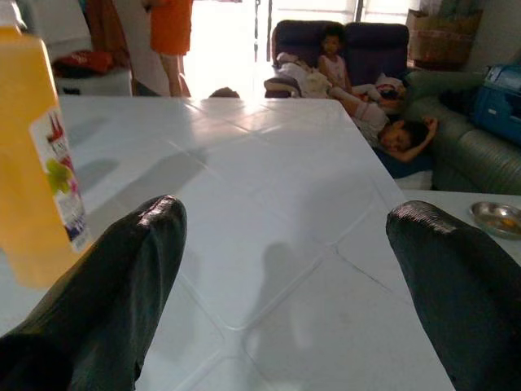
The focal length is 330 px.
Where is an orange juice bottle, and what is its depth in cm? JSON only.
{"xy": [44, 232], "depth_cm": 20.8}
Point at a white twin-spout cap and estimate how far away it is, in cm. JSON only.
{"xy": [13, 19], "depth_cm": 17.2}
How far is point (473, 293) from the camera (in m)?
0.07
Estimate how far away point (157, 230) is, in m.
0.08
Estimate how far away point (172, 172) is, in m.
0.39
